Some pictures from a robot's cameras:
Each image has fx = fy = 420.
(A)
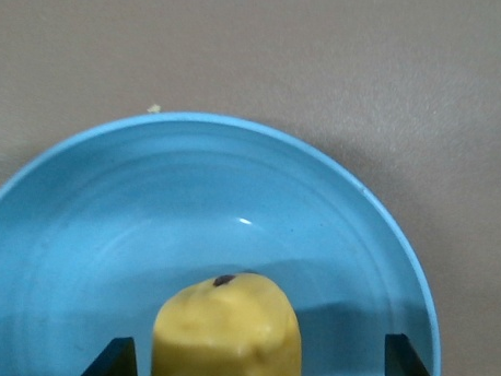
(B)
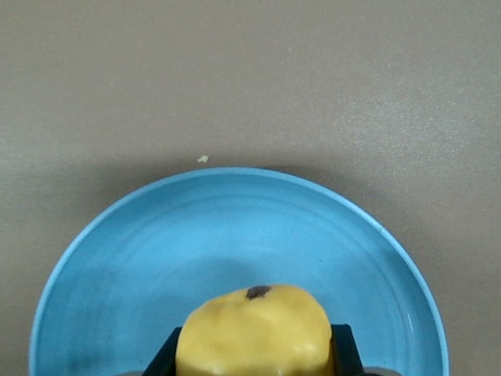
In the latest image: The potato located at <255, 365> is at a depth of 4.9 inches.
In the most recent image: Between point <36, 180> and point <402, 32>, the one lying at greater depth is point <36, 180>.
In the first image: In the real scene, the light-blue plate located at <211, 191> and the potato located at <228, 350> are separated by 2.6 inches, point to point.
